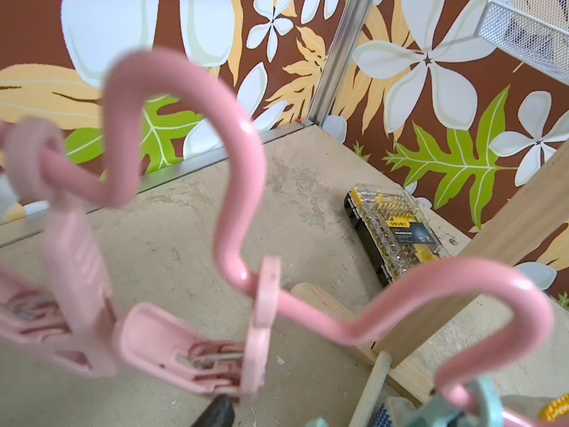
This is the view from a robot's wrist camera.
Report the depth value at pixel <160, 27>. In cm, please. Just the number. 34.0
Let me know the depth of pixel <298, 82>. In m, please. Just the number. 0.600
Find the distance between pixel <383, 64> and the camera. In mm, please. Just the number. 599
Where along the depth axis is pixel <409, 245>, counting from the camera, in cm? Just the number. 39.1
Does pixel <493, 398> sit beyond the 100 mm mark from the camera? no
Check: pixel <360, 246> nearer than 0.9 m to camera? yes
